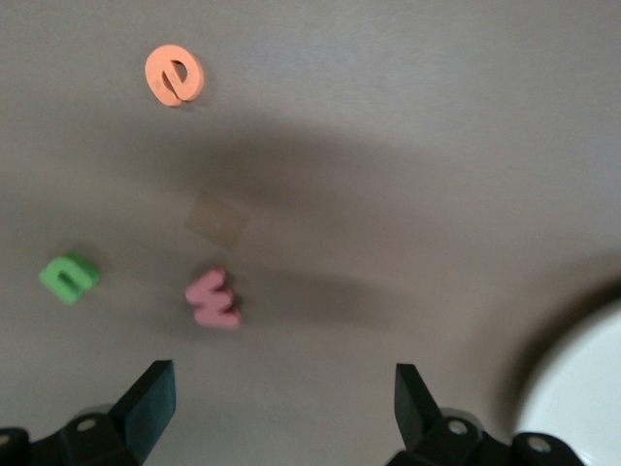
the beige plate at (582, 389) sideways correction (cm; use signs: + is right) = 18
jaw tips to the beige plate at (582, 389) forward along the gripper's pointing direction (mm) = 62
